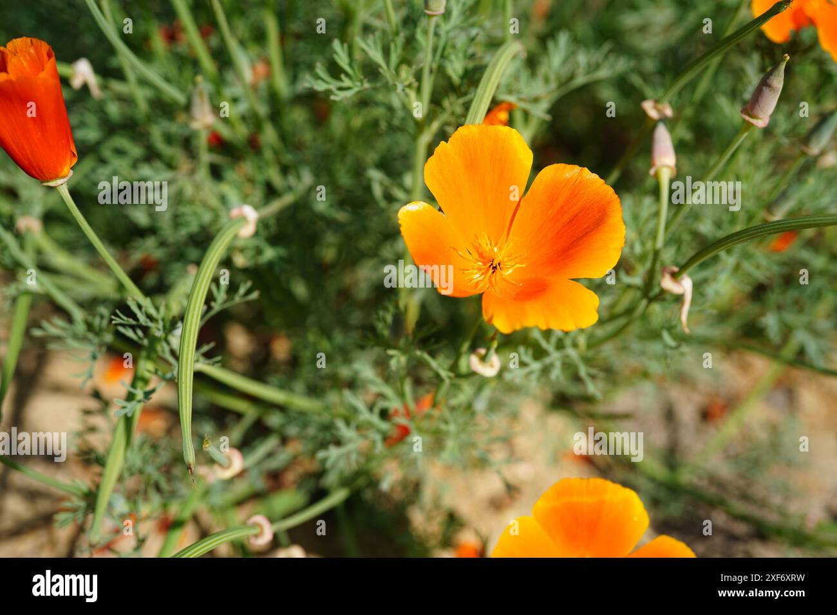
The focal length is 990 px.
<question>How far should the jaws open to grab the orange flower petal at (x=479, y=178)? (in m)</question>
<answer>0.029 m</answer>
